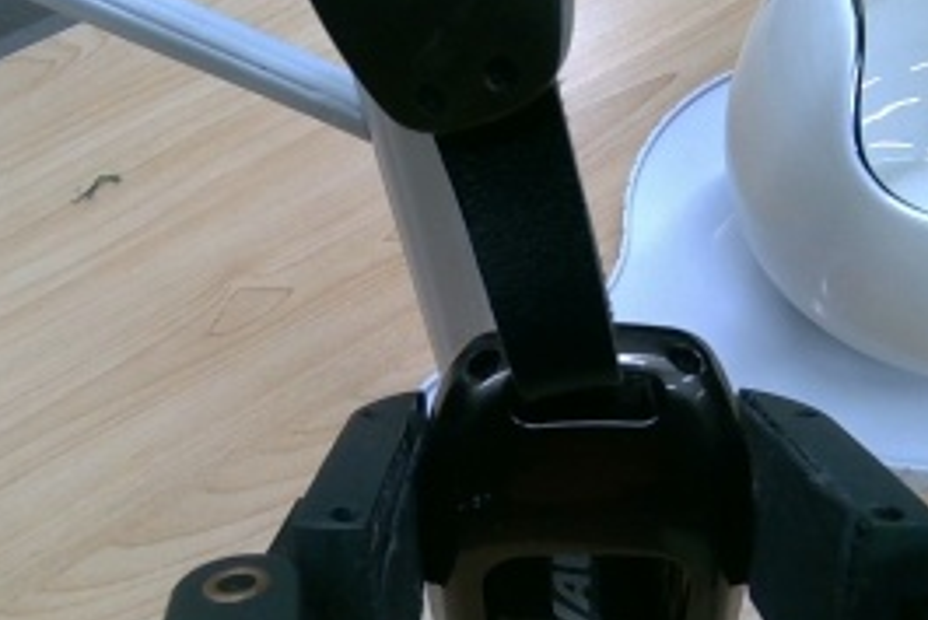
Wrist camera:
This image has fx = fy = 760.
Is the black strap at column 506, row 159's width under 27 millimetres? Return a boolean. True
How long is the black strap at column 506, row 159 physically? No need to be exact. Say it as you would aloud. Twenty-eight millimetres
